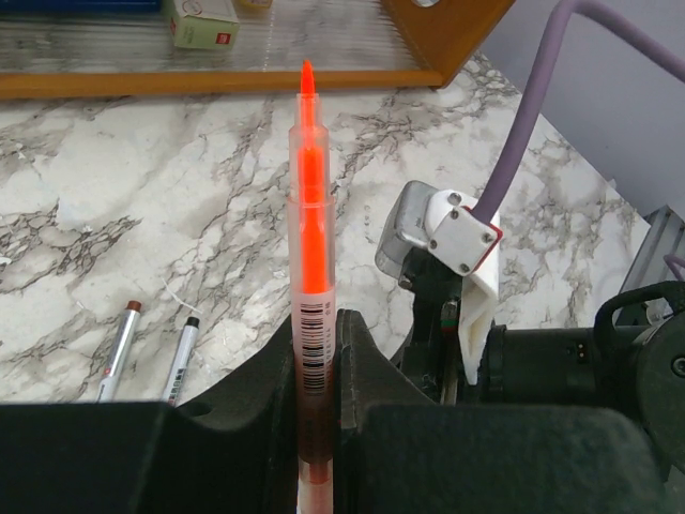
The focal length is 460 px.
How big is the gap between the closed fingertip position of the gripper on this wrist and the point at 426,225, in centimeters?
5.8

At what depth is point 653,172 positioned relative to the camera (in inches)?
26.13

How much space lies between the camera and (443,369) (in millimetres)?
208

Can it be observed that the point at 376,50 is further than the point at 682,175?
No

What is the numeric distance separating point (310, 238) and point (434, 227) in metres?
0.09

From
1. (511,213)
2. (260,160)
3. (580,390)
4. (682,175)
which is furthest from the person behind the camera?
(682,175)

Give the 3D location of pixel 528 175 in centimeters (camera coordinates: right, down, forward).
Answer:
(23.7, -10.5, 59.1)

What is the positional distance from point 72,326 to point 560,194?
1.849 ft

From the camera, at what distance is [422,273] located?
175 millimetres

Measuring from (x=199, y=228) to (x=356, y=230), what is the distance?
0.14m

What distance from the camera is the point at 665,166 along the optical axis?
25.57 inches

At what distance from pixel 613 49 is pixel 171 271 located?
2.049 ft

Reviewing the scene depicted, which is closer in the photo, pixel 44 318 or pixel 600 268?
pixel 44 318

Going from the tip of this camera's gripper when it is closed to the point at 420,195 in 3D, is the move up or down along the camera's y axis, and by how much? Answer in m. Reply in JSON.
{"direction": "up", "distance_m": 0.046}

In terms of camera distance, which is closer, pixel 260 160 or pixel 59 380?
pixel 59 380

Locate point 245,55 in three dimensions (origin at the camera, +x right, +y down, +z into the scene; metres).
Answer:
(-0.100, -0.209, 0.482)

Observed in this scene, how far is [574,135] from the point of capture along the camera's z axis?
0.71 metres

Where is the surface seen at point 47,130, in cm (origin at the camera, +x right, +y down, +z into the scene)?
(-23.0, -9.9, 36.3)

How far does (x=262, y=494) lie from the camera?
57 millimetres

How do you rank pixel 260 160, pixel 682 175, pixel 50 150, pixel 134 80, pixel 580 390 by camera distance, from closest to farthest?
pixel 580 390 → pixel 50 150 → pixel 134 80 → pixel 260 160 → pixel 682 175

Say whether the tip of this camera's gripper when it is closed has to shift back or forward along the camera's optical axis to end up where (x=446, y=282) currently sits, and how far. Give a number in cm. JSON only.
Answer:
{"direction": "forward", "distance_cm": 2.5}

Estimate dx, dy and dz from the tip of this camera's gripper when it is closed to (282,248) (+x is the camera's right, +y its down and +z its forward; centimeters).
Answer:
(-4.6, -2.7, 25.0)

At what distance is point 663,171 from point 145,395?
716 millimetres

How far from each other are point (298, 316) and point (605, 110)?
715 millimetres

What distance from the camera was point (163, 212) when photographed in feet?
1.22

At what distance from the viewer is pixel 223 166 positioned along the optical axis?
0.41 m

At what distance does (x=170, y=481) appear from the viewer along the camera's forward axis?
0.103ft
